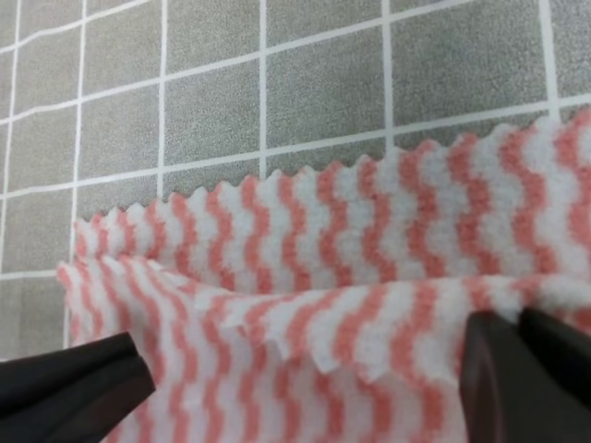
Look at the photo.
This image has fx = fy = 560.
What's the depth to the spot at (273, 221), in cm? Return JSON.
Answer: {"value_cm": 19.5}
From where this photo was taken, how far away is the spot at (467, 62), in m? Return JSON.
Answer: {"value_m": 0.172}
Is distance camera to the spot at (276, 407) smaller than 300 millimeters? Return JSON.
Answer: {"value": true}
